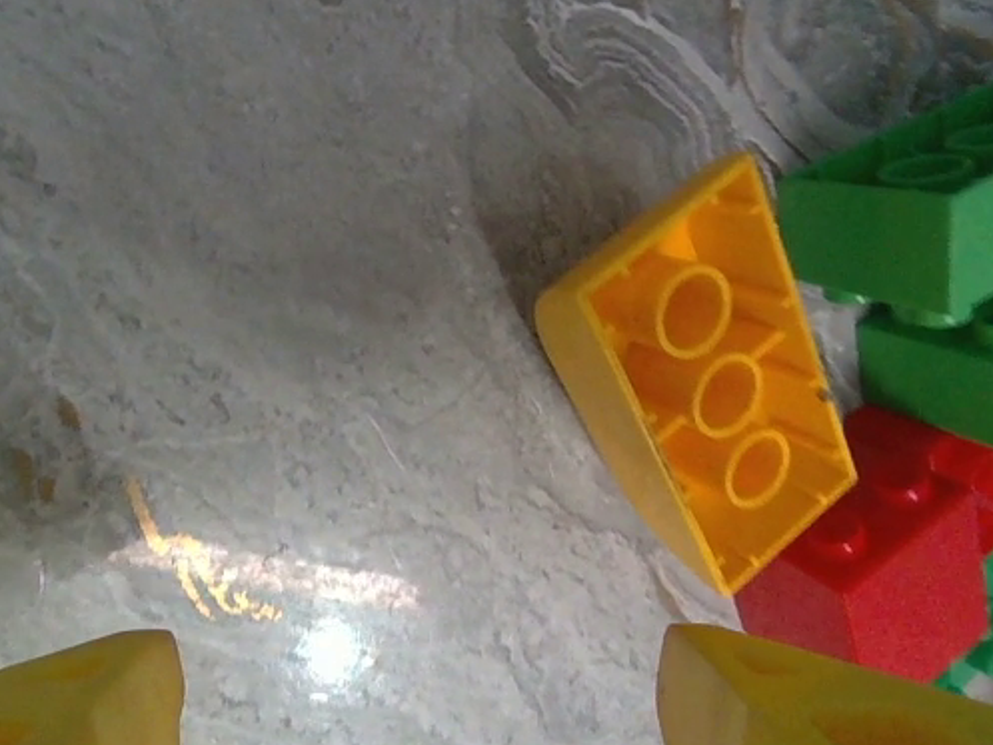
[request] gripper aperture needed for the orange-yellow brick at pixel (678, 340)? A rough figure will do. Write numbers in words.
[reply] Four centimetres
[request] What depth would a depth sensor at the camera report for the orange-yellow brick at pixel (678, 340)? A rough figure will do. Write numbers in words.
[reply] Eleven centimetres
